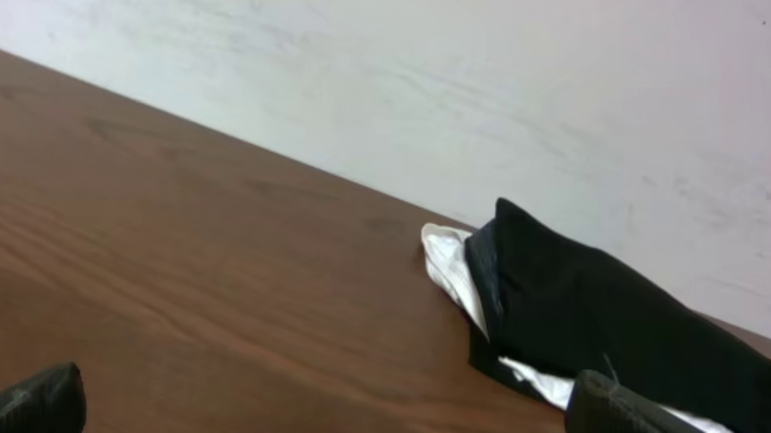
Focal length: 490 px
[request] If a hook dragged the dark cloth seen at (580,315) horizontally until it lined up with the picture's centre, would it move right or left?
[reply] left
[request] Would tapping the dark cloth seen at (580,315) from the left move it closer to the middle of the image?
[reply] no
